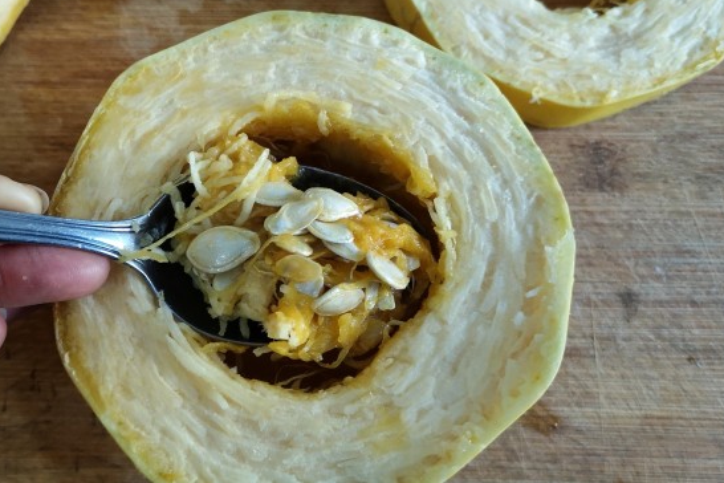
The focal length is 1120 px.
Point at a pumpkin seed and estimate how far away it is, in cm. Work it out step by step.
Position in the image: (222, 248)
Edge pixels: (187, 258), (257, 239)
Span in the image = √((257 - 187)² + (258 - 239)²) = 73 px
True span ≈ 1.6 cm
Depth = focal length · true span / span in the image = 1120 · 1.6 / 73 = 24.5 cm
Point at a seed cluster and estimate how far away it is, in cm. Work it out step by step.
Position in the image: (296, 255)
Edge pixels: (195, 199), (399, 311)
Span in the image = √((399 - 195)² + (311 - 199)²) = 233 px
True span ≈ 5.0 cm
Depth = focal length · true span / span in the image = 1120 · 5.0 / 233 = 24.0 cm
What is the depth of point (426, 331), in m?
0.24
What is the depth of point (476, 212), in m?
0.24
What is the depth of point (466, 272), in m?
0.24
